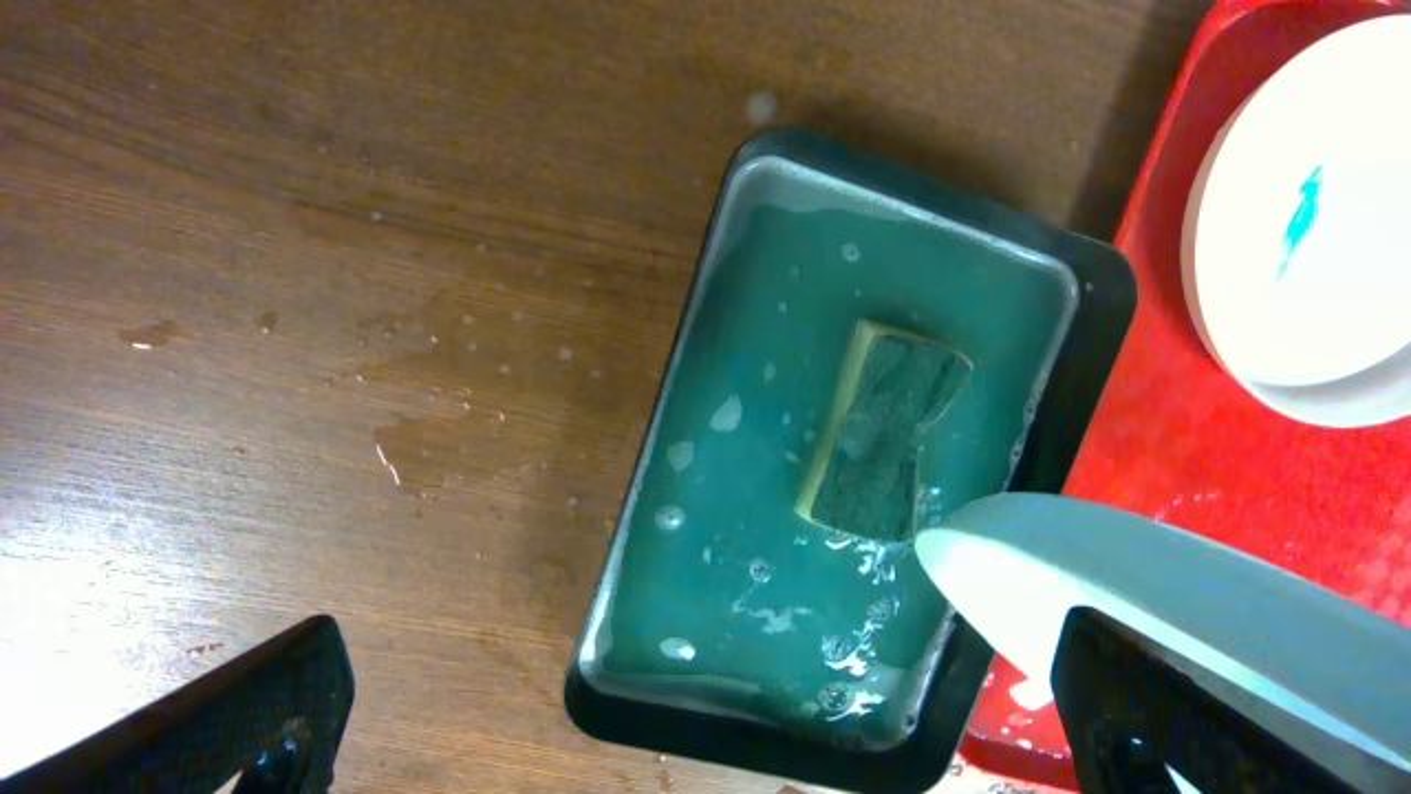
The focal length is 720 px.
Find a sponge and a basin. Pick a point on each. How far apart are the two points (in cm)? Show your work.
Sponge: at (885, 431), depth ≈ 32.6 cm
Basin: at (728, 442), depth ≈ 33.1 cm
Offset across the image ≈ 7.1 cm
Depth offset = 33.1 - 32.6 = 0.5 cm
Total distance = √(offset across the image² + depth offset²) = √(7.1² + 0.5²) = 7.1 cm
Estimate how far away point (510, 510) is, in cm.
33.1
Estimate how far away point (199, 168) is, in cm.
29.2
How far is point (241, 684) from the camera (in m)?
0.07
